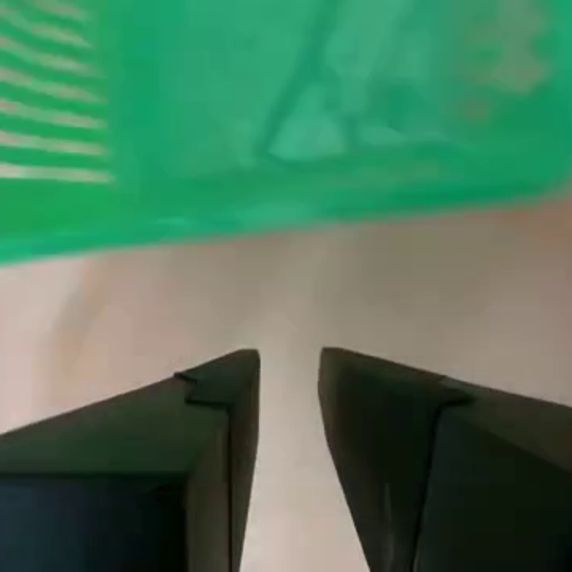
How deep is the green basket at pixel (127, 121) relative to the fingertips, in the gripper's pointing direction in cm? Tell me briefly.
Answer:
It's 6.4cm.
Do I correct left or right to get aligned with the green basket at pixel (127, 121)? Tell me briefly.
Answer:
Left, I think.
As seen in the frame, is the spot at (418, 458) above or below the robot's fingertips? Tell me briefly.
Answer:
In the frame, the spot at (418, 458) is below the robot's fingertips.
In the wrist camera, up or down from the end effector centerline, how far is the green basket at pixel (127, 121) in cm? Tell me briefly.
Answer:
I'd say 5.0cm up.
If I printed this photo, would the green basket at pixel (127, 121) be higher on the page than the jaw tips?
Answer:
Yes.
